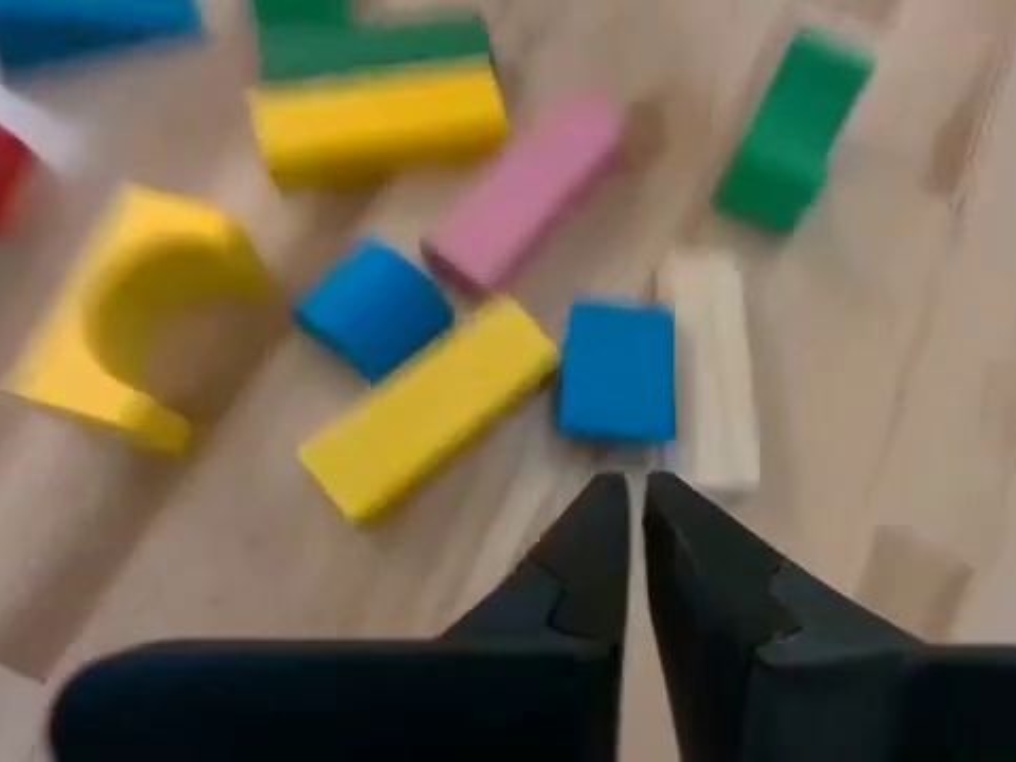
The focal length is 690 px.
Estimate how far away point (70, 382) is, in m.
0.16
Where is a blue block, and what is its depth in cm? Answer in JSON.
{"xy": [373, 310], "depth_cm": 18.7}
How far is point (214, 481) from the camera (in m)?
0.18
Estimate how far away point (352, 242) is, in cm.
20.9
